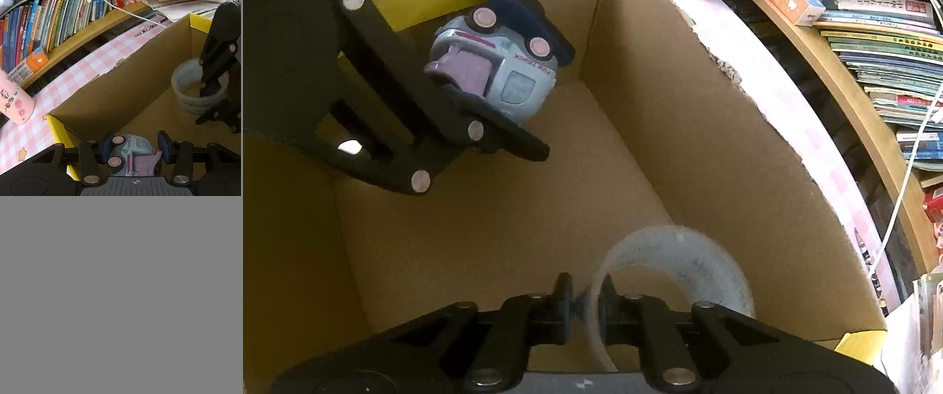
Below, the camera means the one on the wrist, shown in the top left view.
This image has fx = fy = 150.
Query: Please identify which of the toy truck at pixel (135, 153) and the orange-and-white carton at pixel (28, 66) is nearest the camera.
Result: toy truck
Query: Tell me the distance from the viewpoint to the spot at pixel (97, 116). Use inches. Number only.
Result: 7.7
Query: Estimate the distance between the camera and the spot at pixel (27, 51). Use inches. Number only.
Result: 15.6
Query: How far is the orange-and-white carton at pixel (28, 66) away from the toy truck at pixel (135, 153)? Use inches. Number only.
Result: 15.9
Query: Is the spot at pixel (217, 148) less than 1.7 inches from the camera? Write 1 for yes and 0 for no.
Result: 0
